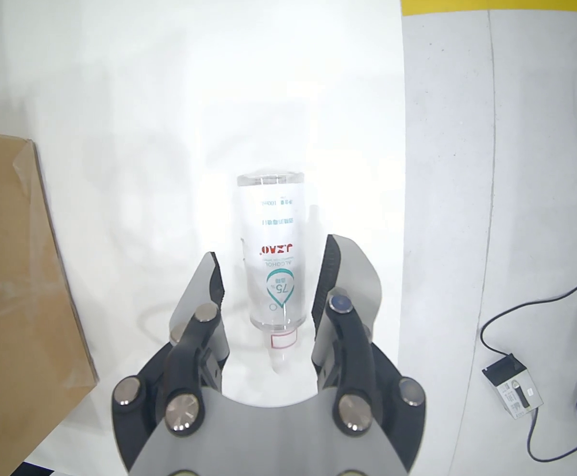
Query: Measure the white table near (148,109) to the surface at (389,276), straight line.
Result: 0.208 metres
Query: How far is the surface at (480,438) from where the picture was taken?
Result: 0.958 metres
Query: Work out how far the surface at (123,422) is from the camera's viewpoint.
Result: 0.058 metres
Query: Need depth of the white table near (148,109) from the camera.
Result: 0.156 metres
Query: The surface at (129,392) vs the surface at (47,368): is the first one nearer the camera? Answer yes or no.
Result: yes
Query: distance from camera to the surface at (109,219)?
Result: 0.180 metres
Query: From where this photo was taken, how far away is the surface at (389,276)?
Result: 0.170 metres
Query: What depth does the camera see the surface at (540,193) at?
Result: 0.754 metres
